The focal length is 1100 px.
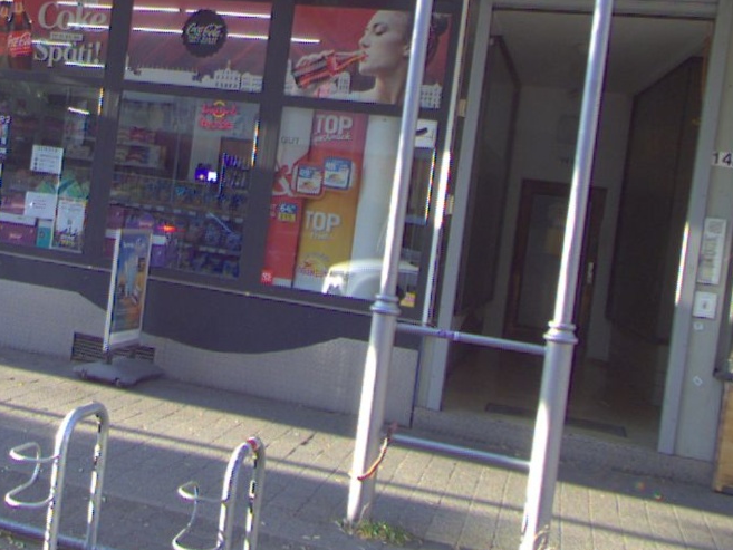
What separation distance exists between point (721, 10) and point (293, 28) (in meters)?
2.96

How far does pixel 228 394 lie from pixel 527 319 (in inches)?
249

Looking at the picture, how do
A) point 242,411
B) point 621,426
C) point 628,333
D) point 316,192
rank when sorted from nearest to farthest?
point 242,411
point 316,192
point 621,426
point 628,333

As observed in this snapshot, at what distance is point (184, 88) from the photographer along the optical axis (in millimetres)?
8856

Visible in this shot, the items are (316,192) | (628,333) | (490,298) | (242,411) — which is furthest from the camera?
(490,298)

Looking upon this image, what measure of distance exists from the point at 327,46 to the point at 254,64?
0.58 meters

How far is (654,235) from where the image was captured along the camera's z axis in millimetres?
11479

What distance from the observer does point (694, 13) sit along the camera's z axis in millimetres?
8244

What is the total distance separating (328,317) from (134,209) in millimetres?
2580

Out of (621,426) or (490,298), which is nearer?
(621,426)

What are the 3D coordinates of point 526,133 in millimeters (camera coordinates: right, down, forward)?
(1834, -1647, 13978)

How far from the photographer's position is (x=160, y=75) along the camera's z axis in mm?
8906

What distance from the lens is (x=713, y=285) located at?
8316mm

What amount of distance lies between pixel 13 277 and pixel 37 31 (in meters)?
2.07

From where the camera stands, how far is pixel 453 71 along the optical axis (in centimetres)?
842

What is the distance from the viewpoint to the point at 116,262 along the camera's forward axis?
355 inches

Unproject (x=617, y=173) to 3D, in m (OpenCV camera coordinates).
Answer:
(2.82, -1.17, 13.85)

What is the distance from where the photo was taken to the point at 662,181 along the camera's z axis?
11.5m

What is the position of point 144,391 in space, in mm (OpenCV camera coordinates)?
(-1704, 869, 8383)

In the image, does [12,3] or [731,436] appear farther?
[12,3]

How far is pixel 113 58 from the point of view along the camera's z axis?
897 cm

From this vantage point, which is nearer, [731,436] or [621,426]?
[731,436]

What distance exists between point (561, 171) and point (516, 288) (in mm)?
1476
